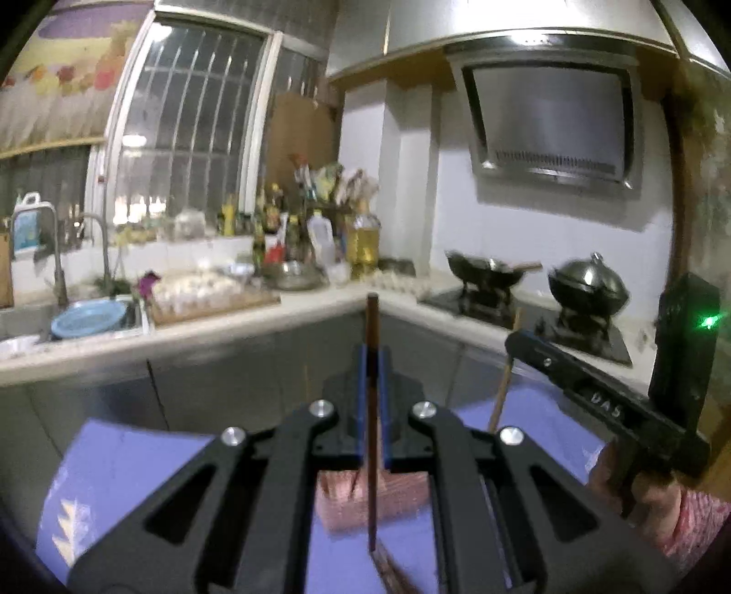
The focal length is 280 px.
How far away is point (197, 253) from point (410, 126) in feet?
3.861

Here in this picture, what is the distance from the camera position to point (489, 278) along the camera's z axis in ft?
2.882

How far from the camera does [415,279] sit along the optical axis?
1222 mm

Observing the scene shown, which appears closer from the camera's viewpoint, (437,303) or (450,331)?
(450,331)

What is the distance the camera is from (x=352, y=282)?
1146 mm

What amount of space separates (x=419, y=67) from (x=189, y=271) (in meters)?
1.308

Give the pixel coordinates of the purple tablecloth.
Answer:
[119,466]

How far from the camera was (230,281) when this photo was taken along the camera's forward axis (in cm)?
76.2

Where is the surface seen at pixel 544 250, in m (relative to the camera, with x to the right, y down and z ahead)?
(0.758, -0.168, 1.052)

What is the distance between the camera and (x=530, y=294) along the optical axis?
1.103 m

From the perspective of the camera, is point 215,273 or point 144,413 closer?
point 144,413

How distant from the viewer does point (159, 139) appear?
2.884ft

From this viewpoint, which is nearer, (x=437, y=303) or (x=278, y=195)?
(x=437, y=303)

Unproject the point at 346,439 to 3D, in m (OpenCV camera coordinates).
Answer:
(-0.007, 0.042, 0.072)

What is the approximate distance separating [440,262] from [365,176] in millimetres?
569

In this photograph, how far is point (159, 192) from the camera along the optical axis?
95.4cm

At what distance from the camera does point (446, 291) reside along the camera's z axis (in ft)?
3.625

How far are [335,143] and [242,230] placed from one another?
2.475 feet
